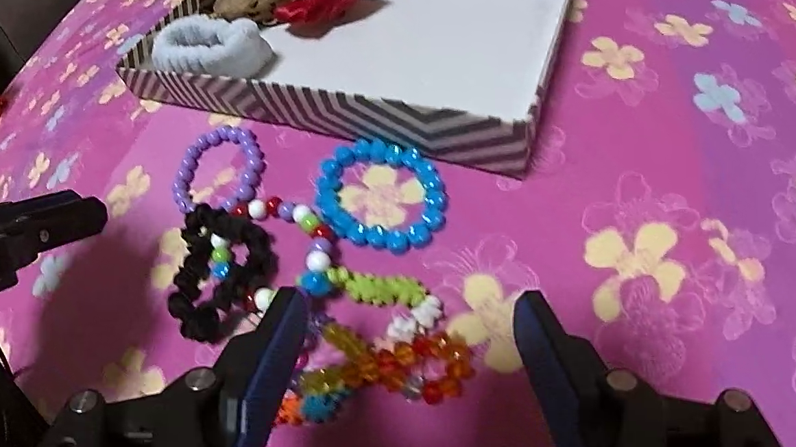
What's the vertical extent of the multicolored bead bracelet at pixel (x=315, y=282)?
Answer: 0.7 inches
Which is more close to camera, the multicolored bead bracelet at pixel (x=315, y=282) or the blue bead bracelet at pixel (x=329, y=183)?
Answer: The multicolored bead bracelet
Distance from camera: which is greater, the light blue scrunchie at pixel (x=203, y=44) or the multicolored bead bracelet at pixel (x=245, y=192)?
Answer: The light blue scrunchie
